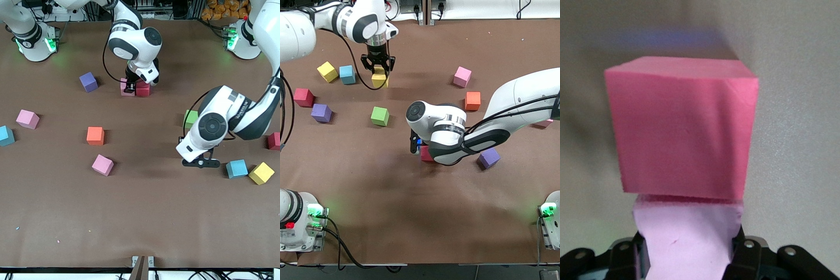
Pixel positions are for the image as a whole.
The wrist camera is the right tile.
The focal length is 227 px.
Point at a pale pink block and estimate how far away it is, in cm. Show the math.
Location: (686, 233)
Edge pixels: (644, 238), (731, 243)
Apparent size = sqrt((731 - 644)^2 + (243 - 238)^2) = 87 px
Physical size: about 4.8 cm
Distance = focal length * physical size / apparent size = 227 * 4.8 / 87 = 12.5 cm
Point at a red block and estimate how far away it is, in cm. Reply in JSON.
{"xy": [682, 137], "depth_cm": 9.8}
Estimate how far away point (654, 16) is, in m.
0.130
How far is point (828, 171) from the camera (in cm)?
17.2
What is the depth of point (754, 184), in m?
0.179
